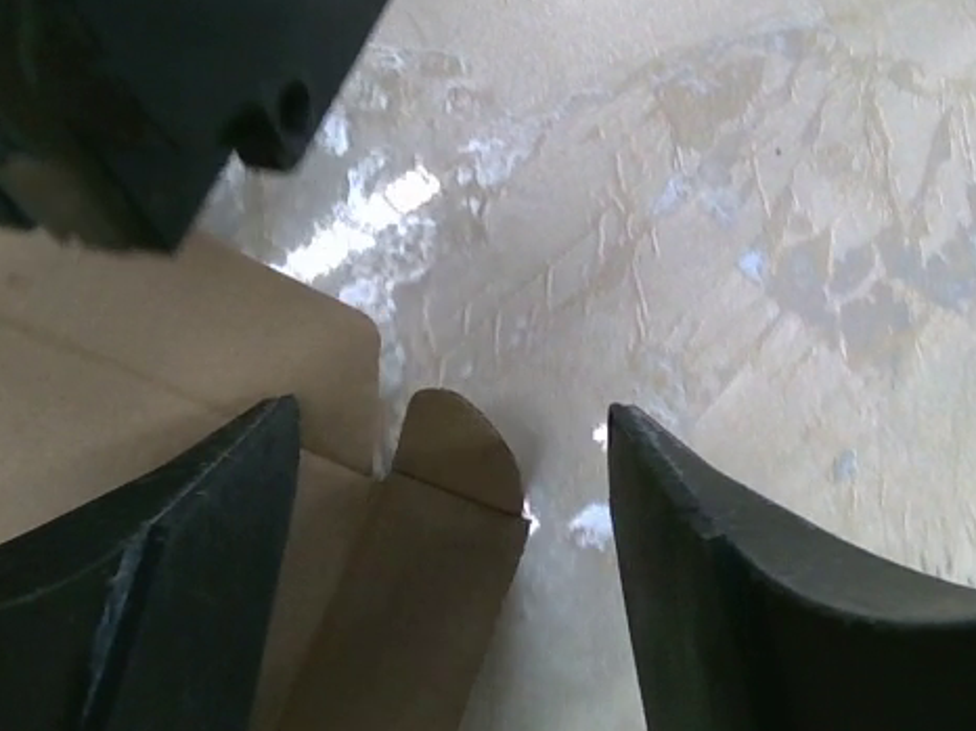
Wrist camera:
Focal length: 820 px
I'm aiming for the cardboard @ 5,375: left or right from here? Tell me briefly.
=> To bring the tool in line with the cardboard @ 5,375, nudge it left.
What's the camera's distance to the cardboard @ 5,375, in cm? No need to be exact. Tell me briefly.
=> The z-distance from the camera to the cardboard @ 5,375 is 14 centimetres.
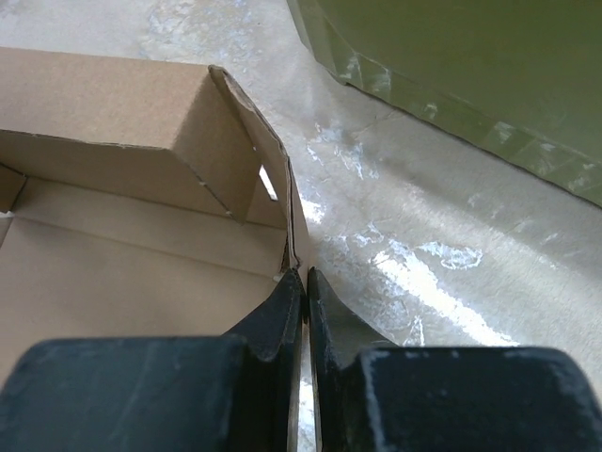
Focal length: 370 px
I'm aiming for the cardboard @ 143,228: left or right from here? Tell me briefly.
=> To bring the tool in line with the cardboard @ 143,228, nudge it left.
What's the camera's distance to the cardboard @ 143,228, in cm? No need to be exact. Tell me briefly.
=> The z-distance from the camera to the cardboard @ 143,228 is 23 centimetres.
